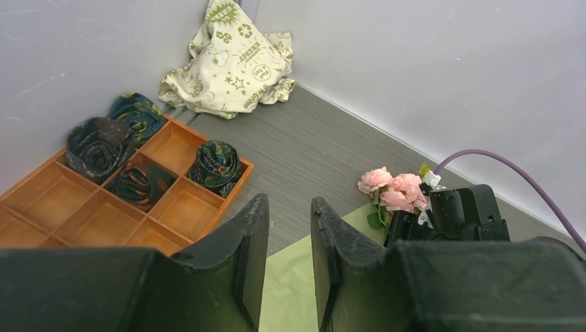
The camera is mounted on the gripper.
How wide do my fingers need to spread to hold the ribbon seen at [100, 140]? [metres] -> 0.099 metres
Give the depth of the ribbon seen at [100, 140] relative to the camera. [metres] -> 0.474 metres
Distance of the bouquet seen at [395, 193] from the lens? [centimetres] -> 58.9 centimetres
